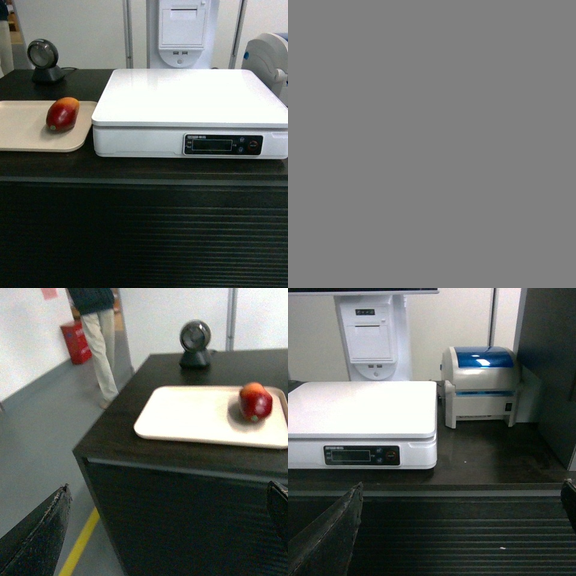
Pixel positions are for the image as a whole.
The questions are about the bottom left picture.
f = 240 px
### how far the mango seen at (254, 400) from gripper fingers
The Euclidean distance from the gripper fingertips to the mango seen at (254, 400) is 40.9 cm.

